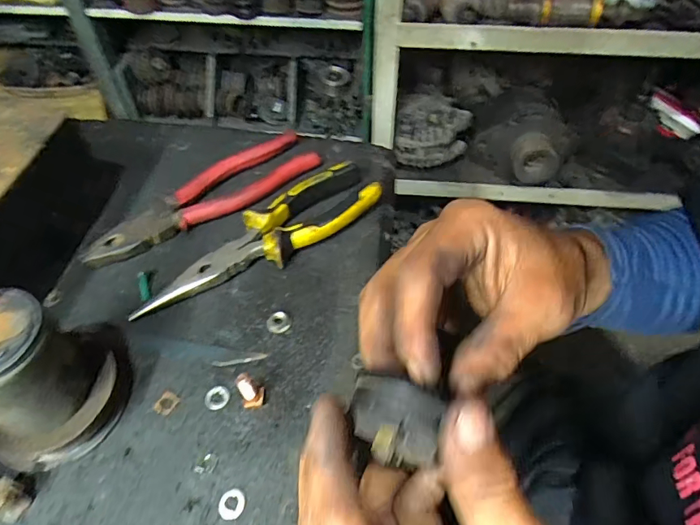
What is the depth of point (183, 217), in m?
0.369
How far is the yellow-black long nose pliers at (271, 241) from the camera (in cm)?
34.3
